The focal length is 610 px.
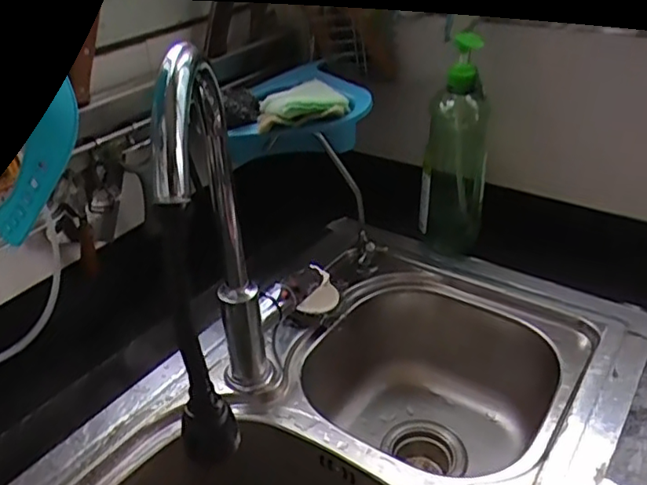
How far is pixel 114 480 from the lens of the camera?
59.2 centimetres

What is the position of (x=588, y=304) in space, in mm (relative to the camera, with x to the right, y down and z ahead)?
(332, 77, 760)

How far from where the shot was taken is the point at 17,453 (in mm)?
595

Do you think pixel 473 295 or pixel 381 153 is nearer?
pixel 473 295

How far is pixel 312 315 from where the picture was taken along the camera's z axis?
743mm

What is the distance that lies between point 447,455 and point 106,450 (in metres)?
0.446

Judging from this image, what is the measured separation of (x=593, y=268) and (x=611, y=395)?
10.01 inches

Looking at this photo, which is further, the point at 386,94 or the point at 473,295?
the point at 386,94

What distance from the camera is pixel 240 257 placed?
0.592 metres

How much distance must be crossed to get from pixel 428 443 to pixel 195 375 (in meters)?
0.530

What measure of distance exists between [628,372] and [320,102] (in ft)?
1.537

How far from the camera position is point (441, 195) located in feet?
2.789

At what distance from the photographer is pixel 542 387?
0.771 meters

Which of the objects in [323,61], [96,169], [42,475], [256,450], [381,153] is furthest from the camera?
[381,153]

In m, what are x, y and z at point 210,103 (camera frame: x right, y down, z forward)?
(-0.092, -0.114, 0.497)

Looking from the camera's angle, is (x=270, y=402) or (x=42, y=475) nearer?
(x=42, y=475)

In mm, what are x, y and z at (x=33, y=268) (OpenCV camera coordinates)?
(-340, 30, 712)

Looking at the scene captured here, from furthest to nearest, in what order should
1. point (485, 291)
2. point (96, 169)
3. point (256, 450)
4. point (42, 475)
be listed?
point (485, 291), point (96, 169), point (256, 450), point (42, 475)

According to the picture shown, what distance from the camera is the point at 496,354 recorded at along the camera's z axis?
0.809 metres

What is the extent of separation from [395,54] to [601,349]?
47.2cm

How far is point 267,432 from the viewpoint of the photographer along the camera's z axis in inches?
25.33

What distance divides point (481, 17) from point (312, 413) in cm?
54.7

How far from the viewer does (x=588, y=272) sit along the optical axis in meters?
0.856
